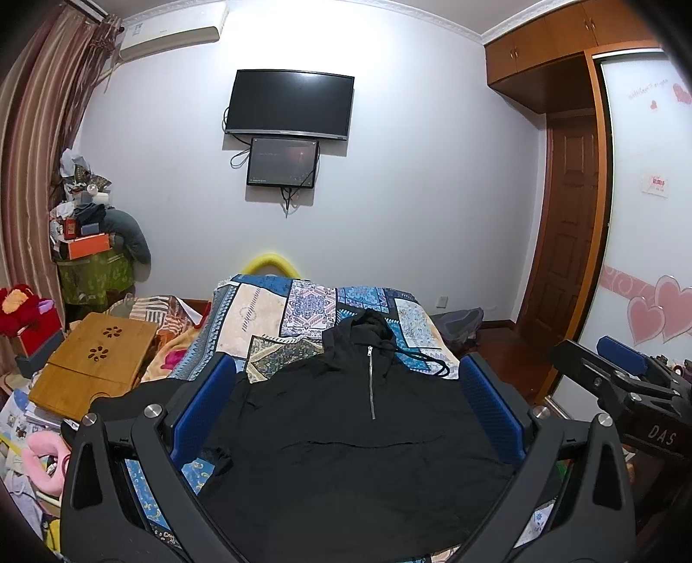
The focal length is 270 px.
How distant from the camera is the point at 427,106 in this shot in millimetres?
1458

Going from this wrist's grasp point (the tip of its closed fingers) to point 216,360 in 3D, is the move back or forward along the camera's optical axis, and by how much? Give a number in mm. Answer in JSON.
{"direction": "back", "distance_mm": 32}

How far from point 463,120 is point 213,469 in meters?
2.164

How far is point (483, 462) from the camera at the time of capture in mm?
295

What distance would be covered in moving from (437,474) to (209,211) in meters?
1.648

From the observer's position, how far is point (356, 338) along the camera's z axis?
645 millimetres

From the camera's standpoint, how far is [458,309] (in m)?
2.008

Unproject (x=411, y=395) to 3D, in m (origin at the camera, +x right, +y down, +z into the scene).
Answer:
(0.138, 0.245, 0.514)

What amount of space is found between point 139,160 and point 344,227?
4.816 feet

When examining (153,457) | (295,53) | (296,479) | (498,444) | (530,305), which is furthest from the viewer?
(530,305)

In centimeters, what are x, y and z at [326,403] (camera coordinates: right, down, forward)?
(-3.7, 23.0, 45.8)

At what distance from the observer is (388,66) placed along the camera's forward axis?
132.2cm

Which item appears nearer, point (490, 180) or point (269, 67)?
point (269, 67)

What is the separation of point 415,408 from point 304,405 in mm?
217

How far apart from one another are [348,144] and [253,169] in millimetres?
584

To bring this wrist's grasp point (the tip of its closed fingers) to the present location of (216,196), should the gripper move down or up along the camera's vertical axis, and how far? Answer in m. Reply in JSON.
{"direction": "up", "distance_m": 0.536}

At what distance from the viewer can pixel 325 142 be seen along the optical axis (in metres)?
1.440

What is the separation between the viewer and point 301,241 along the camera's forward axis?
160.9 cm

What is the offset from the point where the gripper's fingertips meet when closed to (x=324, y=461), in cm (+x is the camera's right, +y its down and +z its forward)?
(-3.2, 23.4, 19.5)

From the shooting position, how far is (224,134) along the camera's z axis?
4.262 feet

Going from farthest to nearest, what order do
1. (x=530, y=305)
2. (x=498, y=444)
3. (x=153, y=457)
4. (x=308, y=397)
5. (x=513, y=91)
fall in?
(x=530, y=305), (x=513, y=91), (x=308, y=397), (x=498, y=444), (x=153, y=457)

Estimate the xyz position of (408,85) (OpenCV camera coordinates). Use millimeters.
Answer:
(416, -1291, 1387)

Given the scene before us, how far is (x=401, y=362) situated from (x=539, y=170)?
2.261 meters

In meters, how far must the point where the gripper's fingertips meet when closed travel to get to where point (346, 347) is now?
0.496

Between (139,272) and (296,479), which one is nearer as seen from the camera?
(296,479)

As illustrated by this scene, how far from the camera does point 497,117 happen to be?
5.098 feet
